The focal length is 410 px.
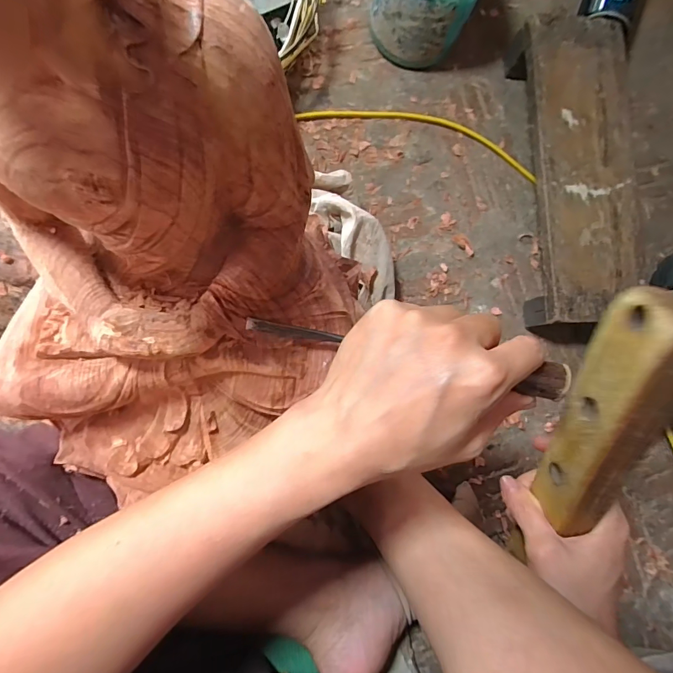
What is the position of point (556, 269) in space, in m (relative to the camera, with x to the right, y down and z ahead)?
(0.220, -0.068, 0.409)

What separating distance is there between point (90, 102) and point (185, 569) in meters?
0.188

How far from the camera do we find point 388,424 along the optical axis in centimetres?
18.1

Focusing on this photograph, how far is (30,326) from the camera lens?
0.741 ft

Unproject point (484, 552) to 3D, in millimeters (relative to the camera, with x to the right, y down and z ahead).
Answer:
(94, 137, 259)

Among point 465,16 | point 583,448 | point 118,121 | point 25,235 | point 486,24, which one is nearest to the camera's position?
point 118,121

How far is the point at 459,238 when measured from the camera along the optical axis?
1.486 feet

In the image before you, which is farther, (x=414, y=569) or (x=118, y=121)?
(x=414, y=569)

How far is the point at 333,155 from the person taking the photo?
45.1 cm

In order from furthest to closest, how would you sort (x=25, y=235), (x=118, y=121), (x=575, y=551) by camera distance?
(x=575, y=551), (x=25, y=235), (x=118, y=121)

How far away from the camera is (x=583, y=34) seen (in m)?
0.431

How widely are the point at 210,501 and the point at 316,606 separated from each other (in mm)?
233

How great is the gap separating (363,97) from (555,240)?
264mm

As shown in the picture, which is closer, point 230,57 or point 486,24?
point 230,57

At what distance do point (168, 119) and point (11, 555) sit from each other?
254mm

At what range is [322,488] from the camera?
18.5 centimetres

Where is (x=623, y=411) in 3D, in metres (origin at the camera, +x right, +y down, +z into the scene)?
(0.141, 0.037, 0.201)

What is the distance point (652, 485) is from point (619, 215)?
0.980 ft

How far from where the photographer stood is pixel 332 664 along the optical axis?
339mm

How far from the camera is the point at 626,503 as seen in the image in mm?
454

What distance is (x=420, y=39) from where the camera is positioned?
42.5cm

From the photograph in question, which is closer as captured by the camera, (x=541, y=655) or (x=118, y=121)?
(x=118, y=121)

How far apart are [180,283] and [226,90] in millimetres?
108
